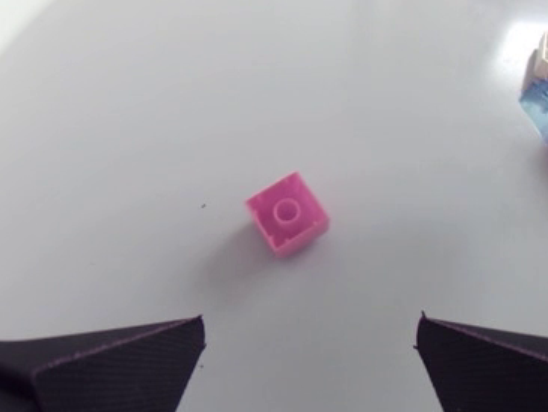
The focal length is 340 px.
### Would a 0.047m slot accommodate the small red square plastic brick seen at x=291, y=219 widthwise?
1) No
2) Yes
2) Yes

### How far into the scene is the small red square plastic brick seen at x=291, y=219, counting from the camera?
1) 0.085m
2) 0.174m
2) 0.174m

